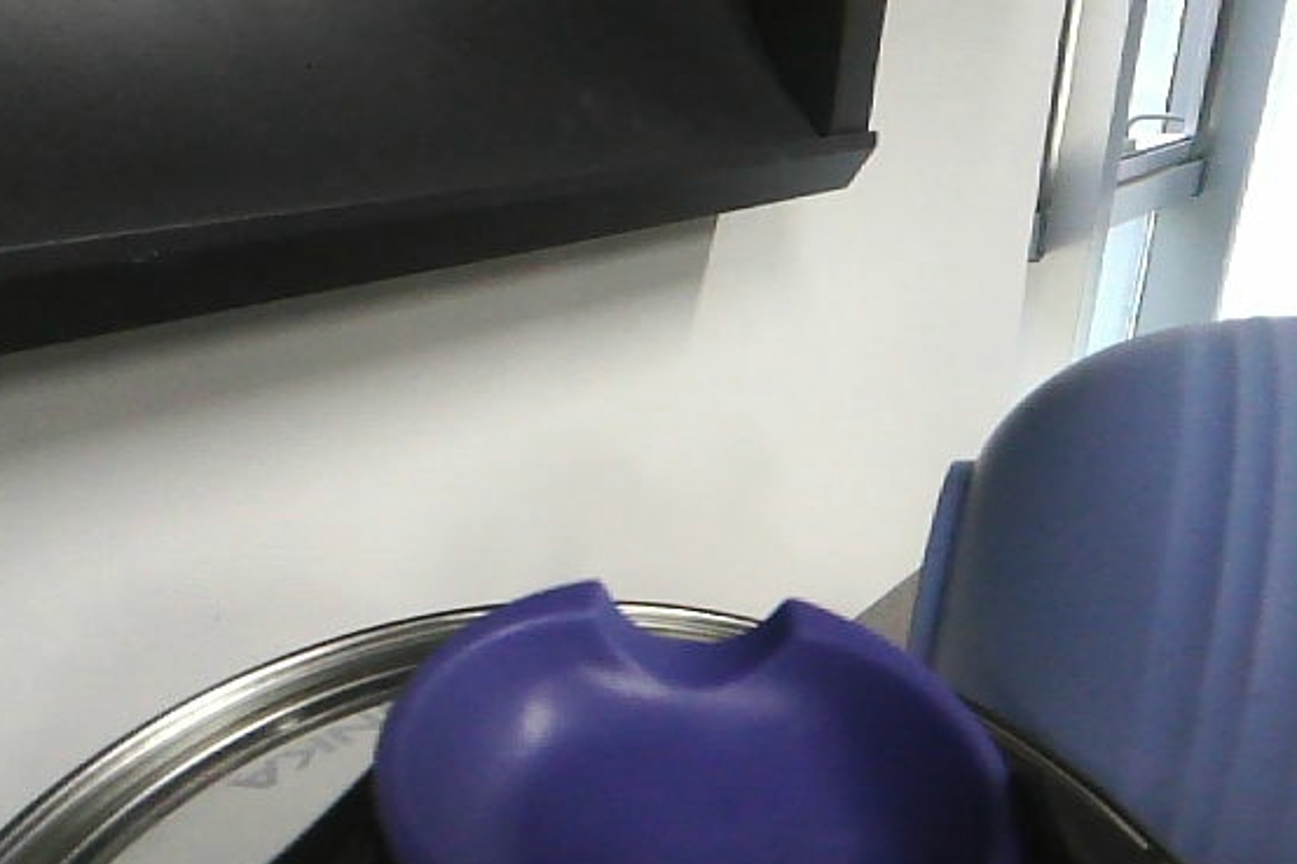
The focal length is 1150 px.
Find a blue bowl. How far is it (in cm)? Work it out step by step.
Location: (733, 853)
Opposite edges: (380, 801), (1016, 859)
Span in the image = √((1016 − 380)² + (859 − 801)²) = 639 px
Actual span ≈ 5.6 cm
Depth = focal length × actual span / span in the image = 1150 × 5.6 / 639 = 10.1 cm
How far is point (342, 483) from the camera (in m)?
0.387
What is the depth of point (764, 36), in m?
0.438
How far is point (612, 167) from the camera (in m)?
0.362
